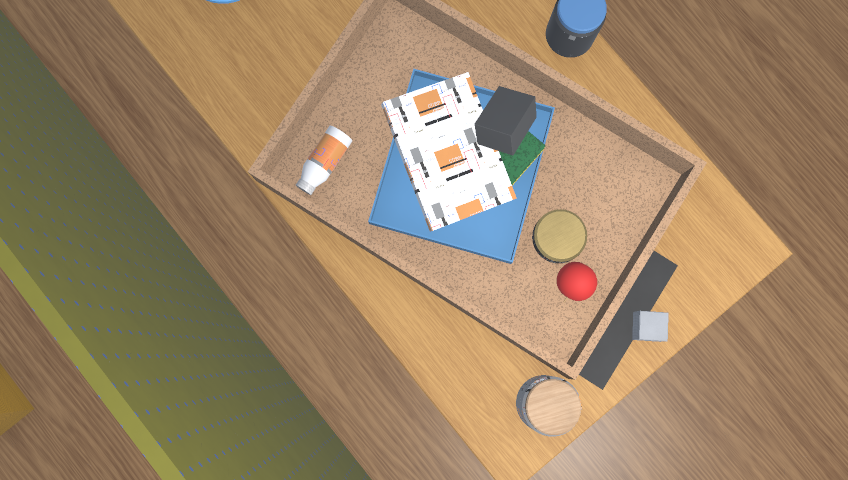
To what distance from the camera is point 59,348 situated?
218.9 cm

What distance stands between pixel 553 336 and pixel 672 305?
20.1 cm

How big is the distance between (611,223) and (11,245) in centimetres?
89.1

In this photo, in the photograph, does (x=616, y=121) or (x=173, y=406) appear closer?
(x=173, y=406)

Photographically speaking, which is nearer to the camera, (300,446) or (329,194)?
(329,194)

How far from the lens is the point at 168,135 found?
7.422 feet

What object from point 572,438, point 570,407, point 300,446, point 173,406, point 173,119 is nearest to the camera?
point 173,406

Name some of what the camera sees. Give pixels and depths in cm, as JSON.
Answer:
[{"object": "can", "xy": [559, 236], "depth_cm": 138.8}, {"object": "bottle", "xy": [323, 159], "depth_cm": 139.3}]

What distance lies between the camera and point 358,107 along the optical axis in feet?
4.76

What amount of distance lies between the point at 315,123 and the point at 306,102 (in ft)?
0.22

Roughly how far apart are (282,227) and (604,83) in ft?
3.43

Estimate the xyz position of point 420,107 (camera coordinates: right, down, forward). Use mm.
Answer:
(-5, -206, 1352)

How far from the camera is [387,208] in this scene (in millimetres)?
1425

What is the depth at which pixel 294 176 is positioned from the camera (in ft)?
4.71

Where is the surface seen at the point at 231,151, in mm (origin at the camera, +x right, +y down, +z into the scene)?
(-319, -147, 1442)

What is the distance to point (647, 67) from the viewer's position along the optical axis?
2.29 meters

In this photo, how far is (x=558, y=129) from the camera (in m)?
1.45

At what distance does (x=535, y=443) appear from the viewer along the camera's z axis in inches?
54.43
